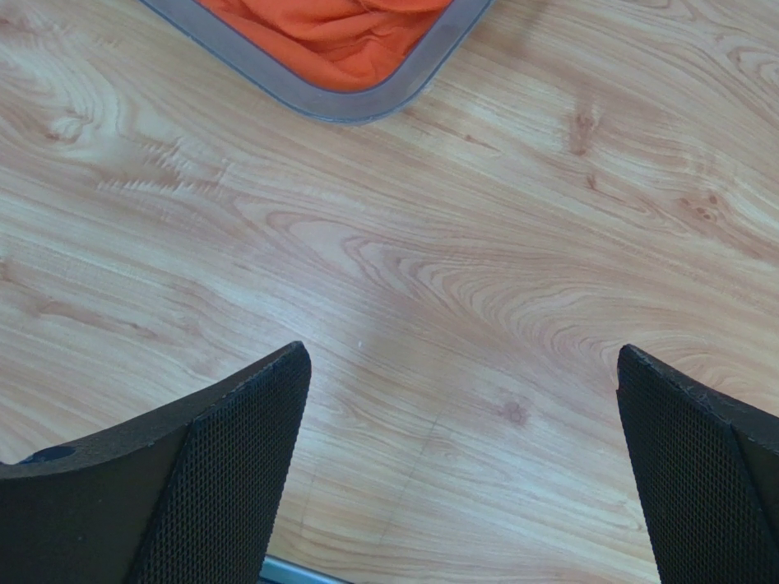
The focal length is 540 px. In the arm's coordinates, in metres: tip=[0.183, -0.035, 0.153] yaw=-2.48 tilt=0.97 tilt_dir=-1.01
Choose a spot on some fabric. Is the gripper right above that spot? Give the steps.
Fabric: pixel (342, 35)
Spot straight below the gripper: (426, 349)
Gap right in the picture ≈ -0.047 m
Gap up in the picture ≈ 0.156 m
Picture right, in the arm's axes = (cos(yaw), sin(yaw)) = (cos(-2.48), sin(-2.48)) = (-0.789, -0.614)
Picture up, in the arm's axes = (-sin(yaw), cos(yaw)) = (0.614, -0.789)
Move = gap right × picture right + gap up × picture up = -0.047 × (-0.789, -0.614) + 0.156 × (0.614, -0.789) = (0.133, -0.094) m
Target = tip + move = (0.183, -0.035) + (0.133, -0.094) = (0.316, -0.129) m
Length of the move = √(0.133² + (-0.094)²) = 0.163 m
Lined up (within 0.02 m)? 0.163 ≥ 0.02, so no
